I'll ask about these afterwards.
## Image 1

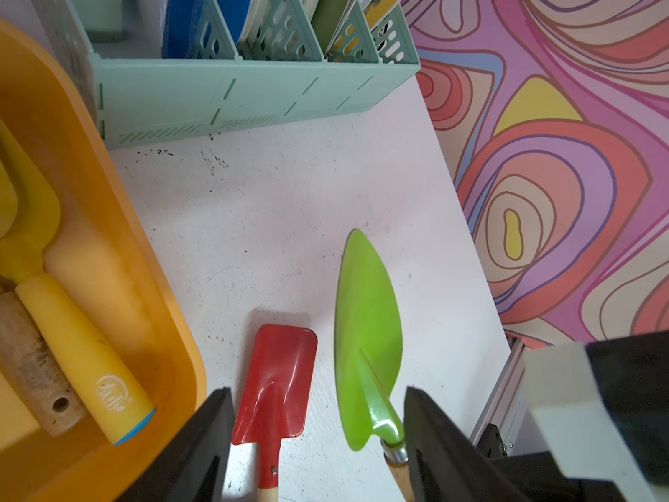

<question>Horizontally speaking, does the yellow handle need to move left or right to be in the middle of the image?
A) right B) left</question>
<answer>A) right</answer>
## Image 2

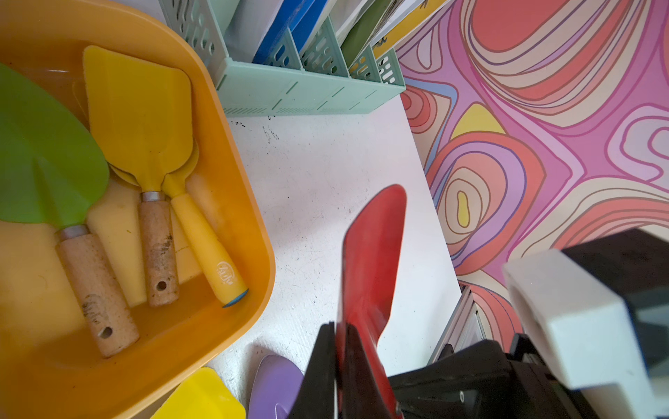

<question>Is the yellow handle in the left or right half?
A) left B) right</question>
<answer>A) left</answer>
